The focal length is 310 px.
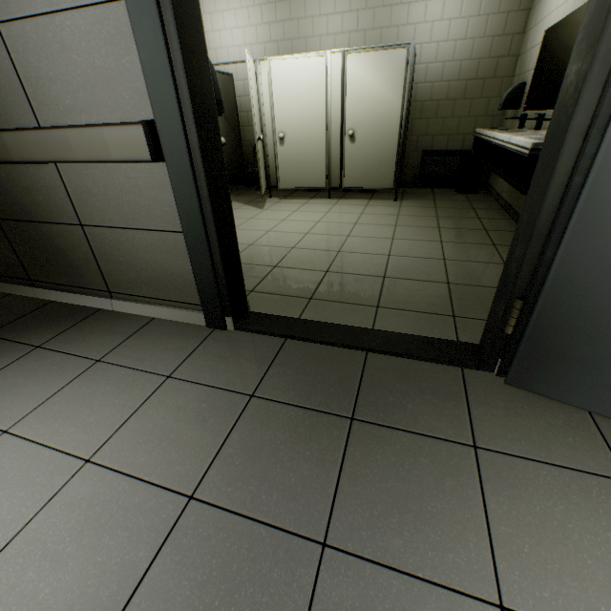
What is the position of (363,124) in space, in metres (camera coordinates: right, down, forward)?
(0.85, -2.66, 4.50)

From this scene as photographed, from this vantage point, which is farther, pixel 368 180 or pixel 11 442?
pixel 368 180

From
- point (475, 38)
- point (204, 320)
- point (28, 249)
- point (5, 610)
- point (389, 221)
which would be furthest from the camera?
point (475, 38)

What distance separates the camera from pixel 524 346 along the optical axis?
1352 millimetres

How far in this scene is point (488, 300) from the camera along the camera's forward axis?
7.23 feet

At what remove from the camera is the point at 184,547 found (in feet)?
3.23

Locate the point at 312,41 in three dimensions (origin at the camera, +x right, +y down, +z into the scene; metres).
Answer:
(0.12, -4.44, 5.14)

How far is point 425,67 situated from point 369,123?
1.55m

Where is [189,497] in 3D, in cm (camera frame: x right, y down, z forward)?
(-42, 70, 111)

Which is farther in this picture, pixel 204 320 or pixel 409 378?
pixel 204 320

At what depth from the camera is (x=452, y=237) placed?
3.37 meters

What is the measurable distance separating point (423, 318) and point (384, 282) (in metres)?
0.57

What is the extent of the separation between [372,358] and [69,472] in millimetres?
1460

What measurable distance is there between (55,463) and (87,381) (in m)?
0.49

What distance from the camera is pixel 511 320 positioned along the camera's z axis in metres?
1.39

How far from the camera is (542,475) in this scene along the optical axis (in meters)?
1.13

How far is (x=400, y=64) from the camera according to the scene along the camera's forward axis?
4027 millimetres

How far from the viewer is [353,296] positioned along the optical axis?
2.33 m

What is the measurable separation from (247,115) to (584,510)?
7.01m

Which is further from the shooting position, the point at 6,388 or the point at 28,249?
the point at 28,249

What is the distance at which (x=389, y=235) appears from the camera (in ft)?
11.5

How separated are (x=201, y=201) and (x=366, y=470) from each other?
1476 mm

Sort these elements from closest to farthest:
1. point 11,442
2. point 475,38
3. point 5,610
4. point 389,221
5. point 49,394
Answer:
point 5,610, point 11,442, point 49,394, point 389,221, point 475,38
